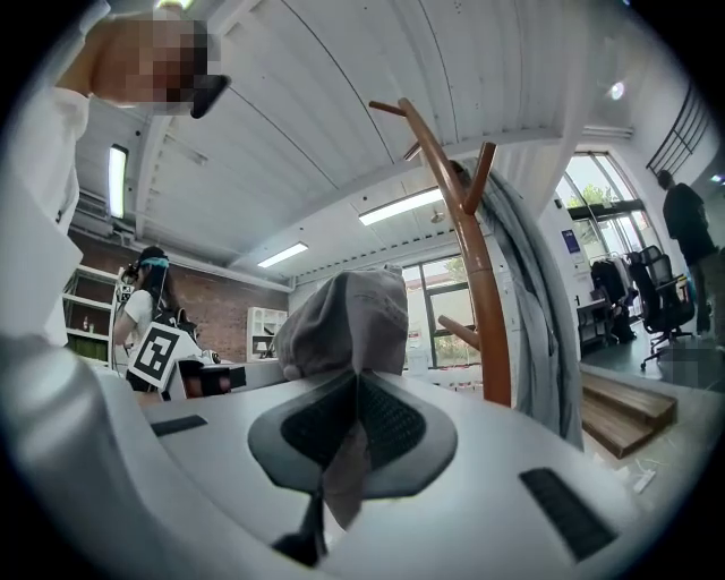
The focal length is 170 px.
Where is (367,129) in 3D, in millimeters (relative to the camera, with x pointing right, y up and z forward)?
(40, 1480, 1265)

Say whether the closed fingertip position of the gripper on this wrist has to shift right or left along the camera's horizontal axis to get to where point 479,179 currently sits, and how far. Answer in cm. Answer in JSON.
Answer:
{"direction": "right", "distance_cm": 14.9}

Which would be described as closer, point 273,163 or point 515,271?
point 515,271

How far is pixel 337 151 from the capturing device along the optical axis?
4.792 ft

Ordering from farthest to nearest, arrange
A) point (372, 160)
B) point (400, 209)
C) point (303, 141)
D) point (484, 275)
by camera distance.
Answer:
point (400, 209) → point (372, 160) → point (303, 141) → point (484, 275)

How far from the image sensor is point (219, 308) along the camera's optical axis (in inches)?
119.20

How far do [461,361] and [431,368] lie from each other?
59.6 cm

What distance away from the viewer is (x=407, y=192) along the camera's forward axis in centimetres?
208.6

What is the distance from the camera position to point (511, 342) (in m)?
1.948

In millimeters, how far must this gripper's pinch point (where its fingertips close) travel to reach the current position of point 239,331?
4375

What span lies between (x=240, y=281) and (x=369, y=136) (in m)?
3.963

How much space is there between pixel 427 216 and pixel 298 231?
219.0cm

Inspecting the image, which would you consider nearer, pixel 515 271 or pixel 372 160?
pixel 515 271

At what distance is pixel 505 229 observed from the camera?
0.193m

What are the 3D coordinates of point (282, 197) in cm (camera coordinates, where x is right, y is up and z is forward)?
(-105.1, 116.6, 195.5)

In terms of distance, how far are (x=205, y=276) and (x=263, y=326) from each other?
5.685 feet

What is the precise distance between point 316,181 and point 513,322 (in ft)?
10.742

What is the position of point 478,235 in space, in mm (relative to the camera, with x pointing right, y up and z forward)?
(144, 65, 184)

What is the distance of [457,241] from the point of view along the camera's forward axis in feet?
9.766

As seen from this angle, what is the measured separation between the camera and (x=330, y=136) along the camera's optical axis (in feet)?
4.260

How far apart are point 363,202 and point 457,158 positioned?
1.307 meters

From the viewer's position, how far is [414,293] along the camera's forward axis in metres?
3.522

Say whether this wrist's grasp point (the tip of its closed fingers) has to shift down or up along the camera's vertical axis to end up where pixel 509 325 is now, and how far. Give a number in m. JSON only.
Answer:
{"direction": "down", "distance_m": 0.512}

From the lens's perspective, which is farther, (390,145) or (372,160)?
(372,160)

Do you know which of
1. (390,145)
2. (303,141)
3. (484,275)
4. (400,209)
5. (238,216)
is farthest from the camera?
(238,216)

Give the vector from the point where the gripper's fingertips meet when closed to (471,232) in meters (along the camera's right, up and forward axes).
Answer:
(0.143, 0.121, 0.082)

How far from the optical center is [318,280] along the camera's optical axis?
4.263 meters
